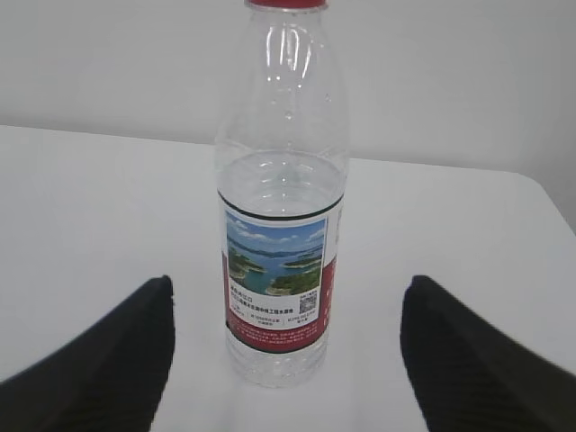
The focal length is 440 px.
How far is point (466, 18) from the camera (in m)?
0.433
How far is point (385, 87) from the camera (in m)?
0.481
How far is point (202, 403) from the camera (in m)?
0.256
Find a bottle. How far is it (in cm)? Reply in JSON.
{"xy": [283, 139], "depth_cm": 18.8}
